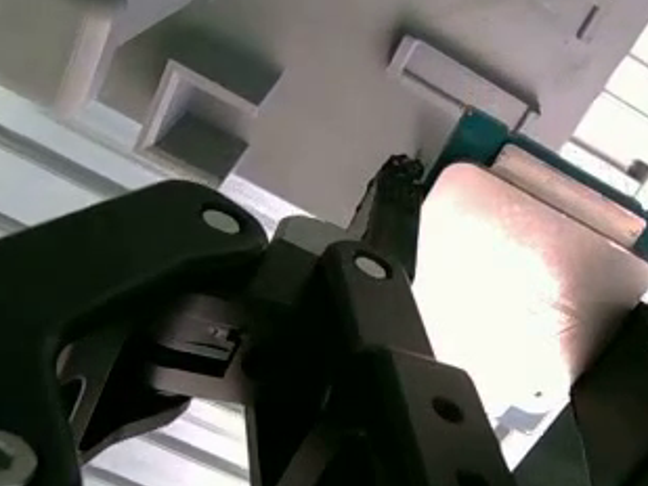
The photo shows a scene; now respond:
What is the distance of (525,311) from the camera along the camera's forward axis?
14.2 centimetres

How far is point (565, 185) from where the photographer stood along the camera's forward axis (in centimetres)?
13.4

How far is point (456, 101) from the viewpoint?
0.31 meters

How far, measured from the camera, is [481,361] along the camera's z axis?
148 millimetres

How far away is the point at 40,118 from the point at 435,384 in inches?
12.31

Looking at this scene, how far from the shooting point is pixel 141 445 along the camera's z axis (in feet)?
1.44

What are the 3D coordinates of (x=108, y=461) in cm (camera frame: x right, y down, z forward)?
(-11.2, 11.5, 44.6)

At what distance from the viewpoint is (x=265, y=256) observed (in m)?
0.11

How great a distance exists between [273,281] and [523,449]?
324 mm

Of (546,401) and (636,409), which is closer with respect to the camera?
(636,409)

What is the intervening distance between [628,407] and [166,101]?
21.6cm

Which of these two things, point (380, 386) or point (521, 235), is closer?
point (380, 386)

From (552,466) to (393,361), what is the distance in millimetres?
1454

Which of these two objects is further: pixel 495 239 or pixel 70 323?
pixel 495 239

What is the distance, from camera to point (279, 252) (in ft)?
0.38

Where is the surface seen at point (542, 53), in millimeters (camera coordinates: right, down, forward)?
(81, -70, 309)

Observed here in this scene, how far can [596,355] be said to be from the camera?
0.475 ft

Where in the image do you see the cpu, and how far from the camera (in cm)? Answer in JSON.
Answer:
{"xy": [533, 241], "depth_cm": 13.6}
